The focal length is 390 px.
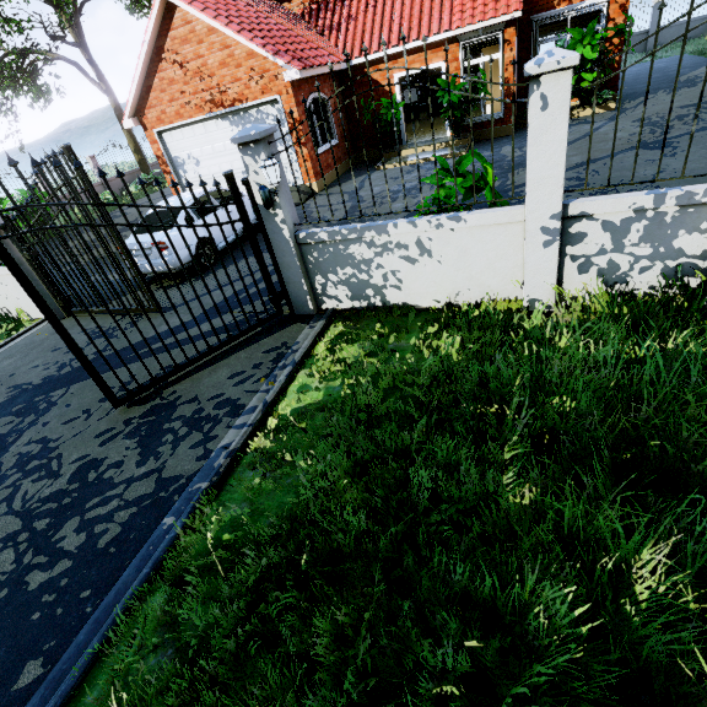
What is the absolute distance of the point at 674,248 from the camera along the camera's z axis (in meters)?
4.13

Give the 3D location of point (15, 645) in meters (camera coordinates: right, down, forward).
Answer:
(-2.51, 2.17, 2.91)

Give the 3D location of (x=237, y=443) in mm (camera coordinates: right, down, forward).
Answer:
(-1208, 938, 4075)

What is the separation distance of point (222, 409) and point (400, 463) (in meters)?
2.37

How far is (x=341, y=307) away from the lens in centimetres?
600

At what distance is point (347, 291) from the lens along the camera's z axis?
228 inches

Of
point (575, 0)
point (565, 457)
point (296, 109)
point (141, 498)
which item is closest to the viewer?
point (565, 457)

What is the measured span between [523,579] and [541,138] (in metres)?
3.83

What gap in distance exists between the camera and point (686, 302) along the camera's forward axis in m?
4.32

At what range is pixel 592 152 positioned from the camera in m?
9.74

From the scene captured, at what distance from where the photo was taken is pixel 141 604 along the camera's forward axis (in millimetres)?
2952

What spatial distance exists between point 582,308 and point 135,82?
1469cm

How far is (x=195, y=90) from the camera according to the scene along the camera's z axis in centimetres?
1215

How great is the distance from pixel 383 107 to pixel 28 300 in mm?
11710

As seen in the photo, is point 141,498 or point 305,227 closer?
point 141,498

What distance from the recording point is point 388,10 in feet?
43.3

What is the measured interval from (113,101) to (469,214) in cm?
2616

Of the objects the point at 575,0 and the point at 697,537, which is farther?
the point at 575,0

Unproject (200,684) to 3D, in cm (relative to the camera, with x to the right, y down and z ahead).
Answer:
(-95, 205, 245)

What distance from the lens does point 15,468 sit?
459 centimetres

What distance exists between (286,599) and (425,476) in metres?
1.33

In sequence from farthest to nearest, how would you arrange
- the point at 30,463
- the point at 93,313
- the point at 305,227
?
1. the point at 305,227
2. the point at 93,313
3. the point at 30,463

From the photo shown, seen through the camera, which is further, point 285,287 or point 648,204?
point 285,287
